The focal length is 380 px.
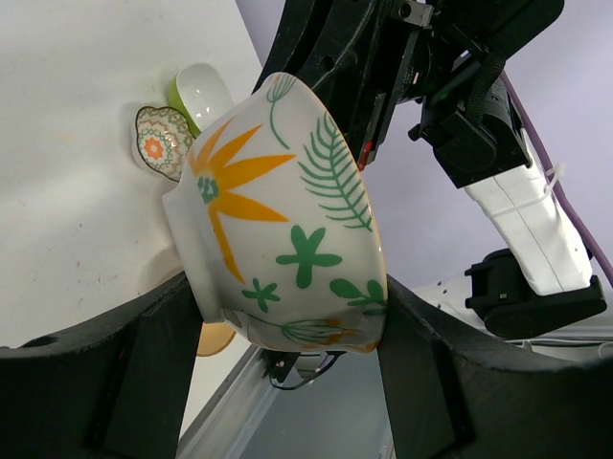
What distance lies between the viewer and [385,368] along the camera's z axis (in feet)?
0.29

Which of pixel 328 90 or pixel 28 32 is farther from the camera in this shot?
pixel 28 32

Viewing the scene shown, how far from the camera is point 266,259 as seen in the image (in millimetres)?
116

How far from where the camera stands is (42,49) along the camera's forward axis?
15.59 inches

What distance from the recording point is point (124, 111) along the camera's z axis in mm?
467

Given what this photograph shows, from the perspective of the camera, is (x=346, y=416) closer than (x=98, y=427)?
No

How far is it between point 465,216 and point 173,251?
56.5 cm

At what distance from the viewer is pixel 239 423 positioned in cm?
54.5

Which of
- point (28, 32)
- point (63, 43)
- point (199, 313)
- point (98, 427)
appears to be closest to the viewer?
point (98, 427)

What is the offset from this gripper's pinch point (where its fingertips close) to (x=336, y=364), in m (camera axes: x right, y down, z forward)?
(0.073, 0.266, 0.649)

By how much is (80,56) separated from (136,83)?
7.0 cm

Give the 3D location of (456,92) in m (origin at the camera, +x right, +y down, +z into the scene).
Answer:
(0.106, -0.098, 0.260)

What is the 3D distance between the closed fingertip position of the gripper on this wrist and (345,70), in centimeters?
11.4

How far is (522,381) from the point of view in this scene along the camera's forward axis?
0.130 ft

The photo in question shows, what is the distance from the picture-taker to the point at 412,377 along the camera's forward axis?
0.07m

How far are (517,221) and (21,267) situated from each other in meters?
0.46

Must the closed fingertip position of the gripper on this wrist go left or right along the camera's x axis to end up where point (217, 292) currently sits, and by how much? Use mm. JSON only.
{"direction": "left", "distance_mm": 23}

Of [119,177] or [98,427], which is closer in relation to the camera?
[98,427]

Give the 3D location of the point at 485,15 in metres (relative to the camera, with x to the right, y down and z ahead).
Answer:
(0.107, -0.128, 0.220)

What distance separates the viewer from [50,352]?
0.06 metres

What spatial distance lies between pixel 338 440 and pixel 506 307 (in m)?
0.51

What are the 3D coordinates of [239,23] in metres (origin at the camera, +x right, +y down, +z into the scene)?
(-0.122, -0.391, 0.695)

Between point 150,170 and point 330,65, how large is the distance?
369mm

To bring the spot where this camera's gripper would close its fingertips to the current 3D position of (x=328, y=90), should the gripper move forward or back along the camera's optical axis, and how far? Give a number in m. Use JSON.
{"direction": "forward", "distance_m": 0.048}

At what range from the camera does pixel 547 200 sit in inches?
12.48

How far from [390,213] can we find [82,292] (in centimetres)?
61.0

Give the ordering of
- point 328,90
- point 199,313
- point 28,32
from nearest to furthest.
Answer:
point 199,313
point 328,90
point 28,32
